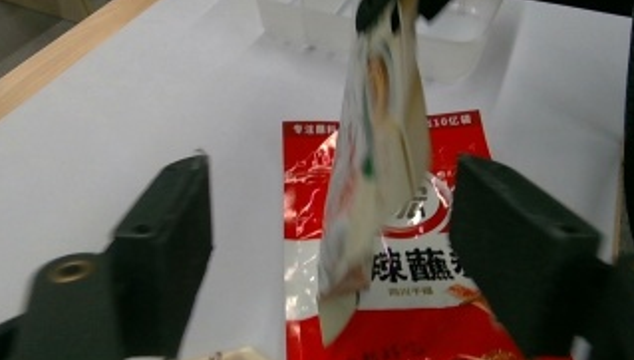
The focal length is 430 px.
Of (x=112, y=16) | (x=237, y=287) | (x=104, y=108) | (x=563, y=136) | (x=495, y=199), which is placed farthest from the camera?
(x=112, y=16)

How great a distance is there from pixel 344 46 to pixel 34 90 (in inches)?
12.93

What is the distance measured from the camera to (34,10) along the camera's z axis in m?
1.612

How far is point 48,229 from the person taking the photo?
0.304m

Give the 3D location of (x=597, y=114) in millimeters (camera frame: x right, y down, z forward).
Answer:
(232, -55, 371)

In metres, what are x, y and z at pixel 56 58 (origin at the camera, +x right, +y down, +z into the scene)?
(-0.298, -0.139, 0.464)

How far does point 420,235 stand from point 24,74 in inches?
17.62

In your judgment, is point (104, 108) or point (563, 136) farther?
point (104, 108)

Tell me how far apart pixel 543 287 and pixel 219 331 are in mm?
225

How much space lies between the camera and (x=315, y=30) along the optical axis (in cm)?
41.3

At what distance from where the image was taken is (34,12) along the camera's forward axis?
63.22 inches

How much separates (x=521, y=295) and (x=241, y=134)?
30.6 centimetres

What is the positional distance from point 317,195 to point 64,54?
36.0cm

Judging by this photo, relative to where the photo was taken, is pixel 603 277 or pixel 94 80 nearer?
pixel 603 277

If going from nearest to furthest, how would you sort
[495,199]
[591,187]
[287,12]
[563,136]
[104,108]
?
[495,199] → [591,187] → [563,136] → [104,108] → [287,12]

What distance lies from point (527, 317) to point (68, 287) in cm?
7.4

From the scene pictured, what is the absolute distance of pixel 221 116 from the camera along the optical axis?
1.230 feet

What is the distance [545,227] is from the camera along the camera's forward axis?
2.86 inches

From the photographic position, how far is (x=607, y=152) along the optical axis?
1.135 feet

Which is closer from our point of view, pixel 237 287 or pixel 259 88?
pixel 237 287

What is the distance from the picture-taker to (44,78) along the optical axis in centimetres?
44.1

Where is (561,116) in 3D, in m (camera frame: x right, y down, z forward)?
(0.202, -0.053, 0.369)

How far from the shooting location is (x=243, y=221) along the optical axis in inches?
12.17
